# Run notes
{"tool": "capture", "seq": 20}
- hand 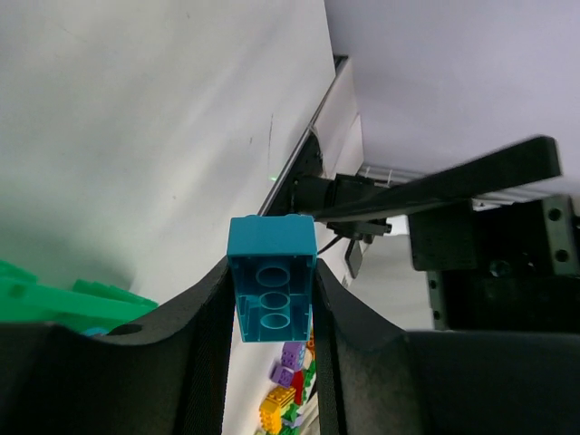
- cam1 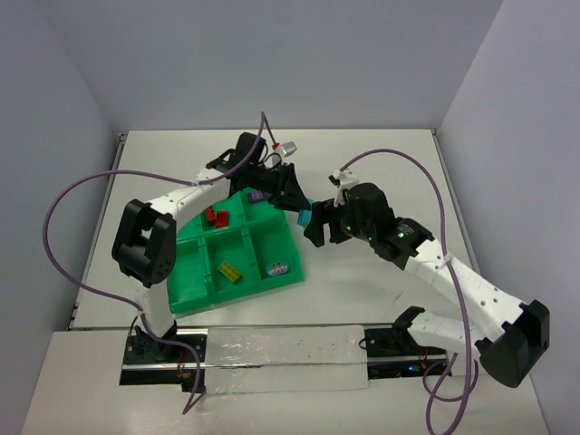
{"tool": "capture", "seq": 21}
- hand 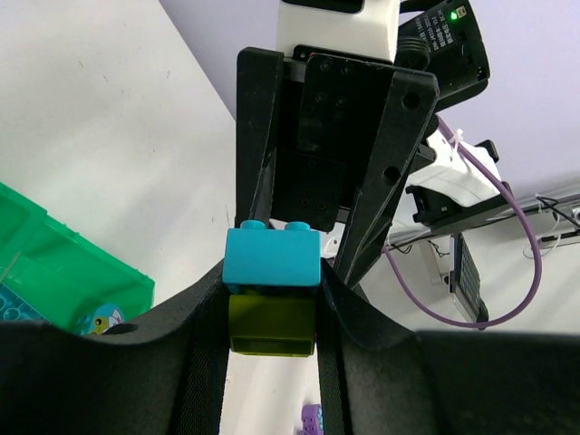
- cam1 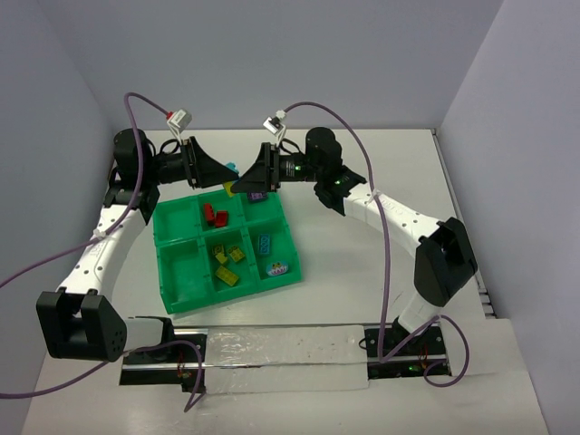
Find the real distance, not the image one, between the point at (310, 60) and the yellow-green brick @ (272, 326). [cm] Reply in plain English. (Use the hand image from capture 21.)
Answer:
~12.1 cm
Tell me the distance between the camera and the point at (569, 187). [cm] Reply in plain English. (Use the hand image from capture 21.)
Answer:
It's roughly 79.2 cm from the lens.
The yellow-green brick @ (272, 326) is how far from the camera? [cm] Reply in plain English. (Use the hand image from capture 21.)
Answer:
About 11.7 cm.
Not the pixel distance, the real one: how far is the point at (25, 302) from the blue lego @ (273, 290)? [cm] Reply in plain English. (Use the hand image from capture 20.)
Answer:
I'd say 11.9 cm.
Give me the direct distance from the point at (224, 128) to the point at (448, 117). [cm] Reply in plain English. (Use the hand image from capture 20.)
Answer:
48.7 cm
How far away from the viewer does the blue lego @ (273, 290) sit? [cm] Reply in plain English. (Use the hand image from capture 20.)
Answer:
About 13.4 cm from the camera.
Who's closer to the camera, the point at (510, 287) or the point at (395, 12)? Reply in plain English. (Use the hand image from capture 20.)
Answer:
The point at (510, 287) is closest.
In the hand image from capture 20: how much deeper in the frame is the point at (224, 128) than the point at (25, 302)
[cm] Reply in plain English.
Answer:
I'd say 22.4 cm.
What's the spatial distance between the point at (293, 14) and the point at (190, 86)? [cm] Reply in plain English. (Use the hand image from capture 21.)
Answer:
Approximately 60.0 cm.
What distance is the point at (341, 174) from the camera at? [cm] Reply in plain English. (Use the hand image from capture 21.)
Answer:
The point at (341, 174) sits about 19.4 cm away.
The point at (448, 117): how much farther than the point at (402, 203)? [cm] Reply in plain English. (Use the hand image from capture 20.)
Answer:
By about 48.0 cm.
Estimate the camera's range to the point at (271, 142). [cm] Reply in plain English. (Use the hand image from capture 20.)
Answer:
That's 48.1 cm.
